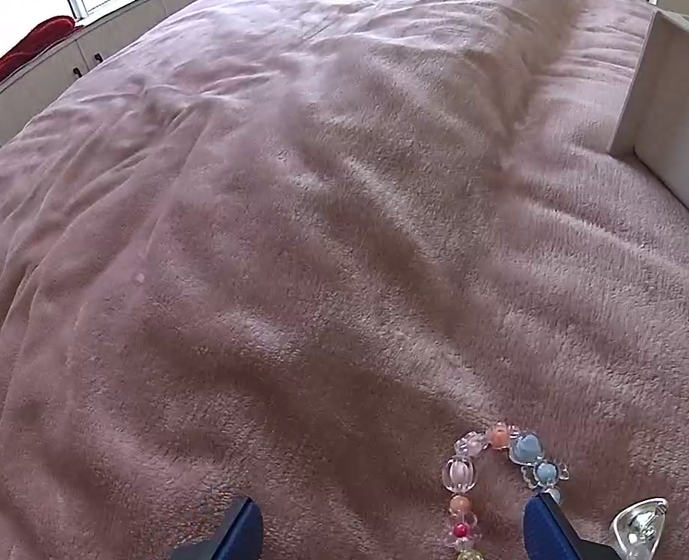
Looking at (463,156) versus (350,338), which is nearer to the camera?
(350,338)

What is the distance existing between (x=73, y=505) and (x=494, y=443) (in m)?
0.15

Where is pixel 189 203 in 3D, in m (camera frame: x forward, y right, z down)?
(0.233, -0.082, -0.044)

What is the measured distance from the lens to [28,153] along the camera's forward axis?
1.694 ft

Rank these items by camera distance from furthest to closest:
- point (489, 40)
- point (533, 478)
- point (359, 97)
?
point (489, 40), point (359, 97), point (533, 478)

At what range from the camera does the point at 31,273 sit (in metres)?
0.29

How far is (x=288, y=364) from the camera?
15.6 centimetres

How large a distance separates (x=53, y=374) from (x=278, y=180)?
0.465 feet

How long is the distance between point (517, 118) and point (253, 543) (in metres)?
0.28

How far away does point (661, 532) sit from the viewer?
10.5cm

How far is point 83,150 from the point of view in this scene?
434 millimetres

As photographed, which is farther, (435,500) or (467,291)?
(467,291)

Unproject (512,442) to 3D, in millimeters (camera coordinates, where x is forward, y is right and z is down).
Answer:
(134, 55, 51)

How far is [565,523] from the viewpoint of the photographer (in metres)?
0.09

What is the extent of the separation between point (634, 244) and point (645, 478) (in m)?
0.12

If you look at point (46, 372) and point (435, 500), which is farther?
point (46, 372)

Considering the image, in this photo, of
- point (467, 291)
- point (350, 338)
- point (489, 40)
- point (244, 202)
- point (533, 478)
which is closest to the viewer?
point (533, 478)

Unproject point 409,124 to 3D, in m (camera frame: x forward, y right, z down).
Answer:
(0.239, 0.033, -0.086)

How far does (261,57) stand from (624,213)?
1.364 ft

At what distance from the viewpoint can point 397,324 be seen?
169mm

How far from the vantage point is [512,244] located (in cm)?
20.0

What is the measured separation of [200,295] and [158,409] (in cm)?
5.0

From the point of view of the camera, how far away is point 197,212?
224 millimetres
